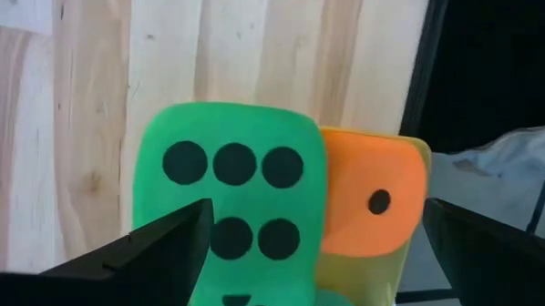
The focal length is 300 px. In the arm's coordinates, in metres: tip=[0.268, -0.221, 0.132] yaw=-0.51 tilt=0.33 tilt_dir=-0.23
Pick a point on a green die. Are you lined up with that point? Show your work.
Green die: at (229, 205)
Spot straight below the gripper: (284, 170)
Offset right in the image ≈ -0.030 m
Offset up in the image ≈ -0.017 m
Image right, in the arm's axes = (cos(yaw), sin(yaw)) = (cos(-0.51), sin(-0.51)) = (0.873, -0.488)
Image up, in the arm's axes = (-sin(yaw), cos(yaw)) = (0.488, 0.873)
Move = offset right × image right + offset up × image up = -0.030 × (0.873, -0.488) + (-0.017) × (0.488, 0.873) = (-0.034, 0.000) m
Goal = tip + move = (0.268, -0.221) + (-0.034, 0.000) = (0.234, -0.221) m
Distance to move = √((-0.034)² + 0.000²) = 0.034 m
Lined up (within 0.02 m)? 0.034 ≥ 0.02, so no
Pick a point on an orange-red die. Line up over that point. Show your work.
Orange-red die: at (374, 205)
Spot straight below the gripper: (284, 170)
Offset right in the image ≈ 0.060 m
Offset up in the image ≈ -0.032 m
Image right, in the arm's axes = (cos(yaw), sin(yaw)) = (cos(-0.51), sin(-0.51)) = (0.873, -0.488)
Image up, in the arm's axes = (-sin(yaw), cos(yaw)) = (0.488, 0.873)
Move = offset right × image right + offset up × image up = 0.060 × (0.873, -0.488) + (-0.032) × (0.488, 0.873) = (0.037, -0.057) m
Goal = tip + move = (0.268, -0.221) + (0.037, -0.057) = (0.305, -0.278) m
Distance to move = √(0.037² + (-0.057)²) = 0.068 m
Lined up before the move (within 0.02 m)? 0.068 ≥ 0.02, so no
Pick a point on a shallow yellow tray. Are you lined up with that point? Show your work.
Shallow yellow tray: at (372, 275)
Spot straight below the gripper: (284, 170)
Offset right in the image ≈ 0.092 m
Offset up in the image ≈ -0.119 m
Image right, in the arm's axes = (cos(yaw), sin(yaw)) = (cos(-0.51), sin(-0.51)) = (0.873, -0.488)
Image up, in the arm's axes = (-sin(yaw), cos(yaw)) = (0.488, 0.873)
Move = offset right × image right + offset up × image up = 0.092 × (0.873, -0.488) + (-0.119) × (0.488, 0.873) = (0.022, -0.149) m
Goal = tip + move = (0.268, -0.221) + (0.022, -0.149) = (0.290, -0.370) m
Distance to move = √(0.022² + (-0.149)²) = 0.151 m
Lined up (within 0.02 m)? 0.151 ≥ 0.02, so no
